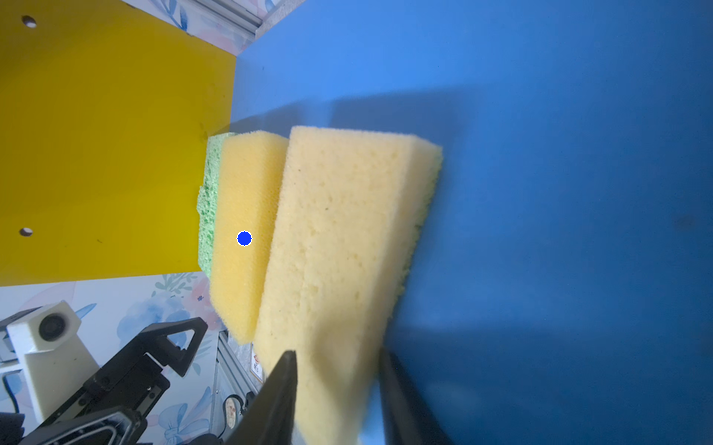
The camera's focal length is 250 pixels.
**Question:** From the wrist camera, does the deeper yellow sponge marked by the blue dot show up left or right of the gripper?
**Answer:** left

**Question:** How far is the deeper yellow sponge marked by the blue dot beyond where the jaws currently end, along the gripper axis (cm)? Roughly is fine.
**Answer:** 6 cm

